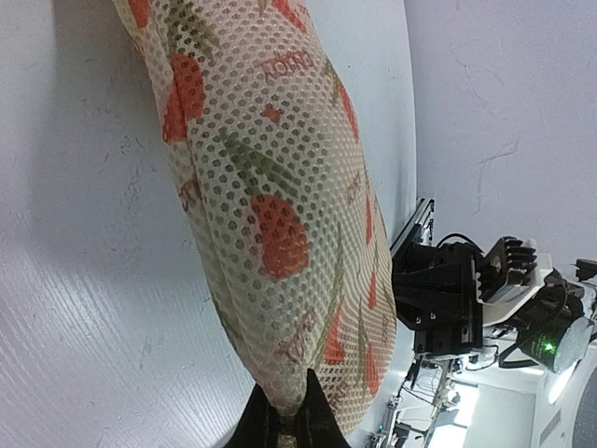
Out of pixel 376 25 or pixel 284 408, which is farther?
pixel 376 25

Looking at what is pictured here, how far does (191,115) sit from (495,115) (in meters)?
0.66

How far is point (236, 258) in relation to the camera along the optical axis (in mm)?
74

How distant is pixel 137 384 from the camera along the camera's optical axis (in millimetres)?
163

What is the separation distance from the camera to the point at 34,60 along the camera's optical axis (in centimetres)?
9.7

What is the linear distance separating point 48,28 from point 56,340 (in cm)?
14.9

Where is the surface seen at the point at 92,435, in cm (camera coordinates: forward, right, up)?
(13.4, -11.8, -12.9)

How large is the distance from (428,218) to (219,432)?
2.009 feet

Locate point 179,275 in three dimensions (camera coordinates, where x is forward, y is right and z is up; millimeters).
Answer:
(186, -68, -35)

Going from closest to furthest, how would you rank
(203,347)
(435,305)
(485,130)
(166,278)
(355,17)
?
(166,278) < (203,347) < (435,305) < (355,17) < (485,130)

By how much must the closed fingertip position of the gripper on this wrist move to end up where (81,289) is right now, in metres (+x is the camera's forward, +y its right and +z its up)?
(0.040, -0.104, 0.017)

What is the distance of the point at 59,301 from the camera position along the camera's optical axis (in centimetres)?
12.3

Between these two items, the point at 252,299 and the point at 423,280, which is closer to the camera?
the point at 252,299

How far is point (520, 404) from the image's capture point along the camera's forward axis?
3320mm

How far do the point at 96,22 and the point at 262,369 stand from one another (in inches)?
6.58

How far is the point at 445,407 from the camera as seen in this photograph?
7.607ft

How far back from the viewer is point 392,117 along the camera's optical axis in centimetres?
47.8

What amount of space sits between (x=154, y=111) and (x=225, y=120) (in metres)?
0.10

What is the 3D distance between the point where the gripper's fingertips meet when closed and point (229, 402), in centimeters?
18.3

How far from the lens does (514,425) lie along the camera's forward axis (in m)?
3.12

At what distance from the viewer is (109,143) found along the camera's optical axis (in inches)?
5.46

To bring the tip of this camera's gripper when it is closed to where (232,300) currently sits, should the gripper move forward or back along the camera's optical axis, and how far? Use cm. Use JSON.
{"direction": "back", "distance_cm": 1.9}

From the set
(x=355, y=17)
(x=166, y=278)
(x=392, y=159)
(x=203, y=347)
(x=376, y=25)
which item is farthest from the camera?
(x=392, y=159)

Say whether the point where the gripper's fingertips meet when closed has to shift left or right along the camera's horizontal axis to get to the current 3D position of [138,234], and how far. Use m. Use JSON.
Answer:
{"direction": "left", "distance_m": 0.081}

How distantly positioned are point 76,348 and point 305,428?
135 millimetres

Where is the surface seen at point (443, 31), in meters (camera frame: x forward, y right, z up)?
(0.515, 0.308, 0.379)

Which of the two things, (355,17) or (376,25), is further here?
(376,25)
